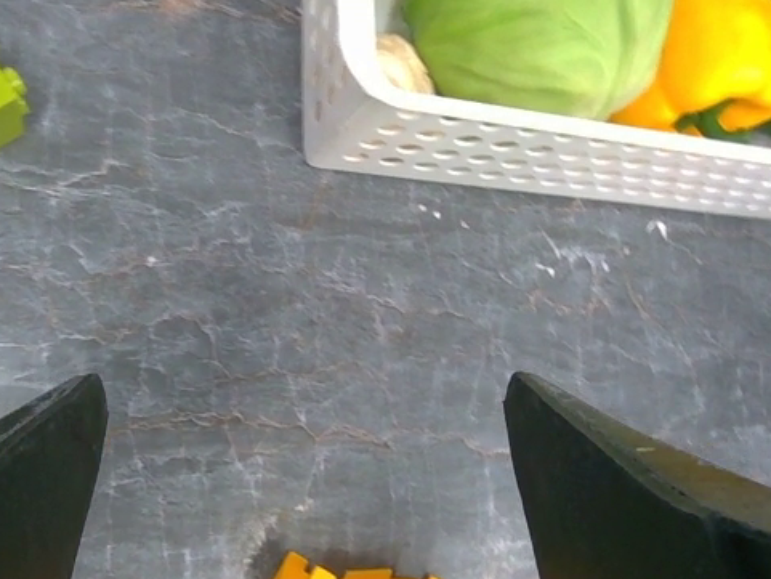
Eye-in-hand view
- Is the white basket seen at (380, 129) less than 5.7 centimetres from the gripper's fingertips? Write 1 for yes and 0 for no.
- 0
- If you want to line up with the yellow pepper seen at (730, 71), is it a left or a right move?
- right
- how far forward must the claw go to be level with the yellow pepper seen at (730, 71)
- roughly 15.7 centimetres
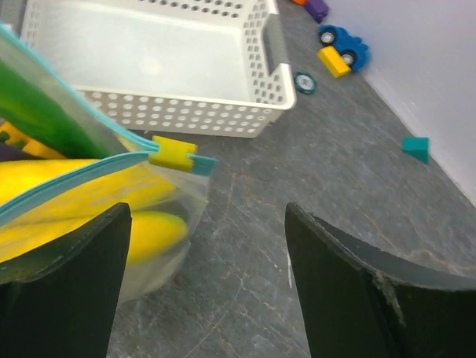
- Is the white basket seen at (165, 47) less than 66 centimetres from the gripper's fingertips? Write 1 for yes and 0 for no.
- 1
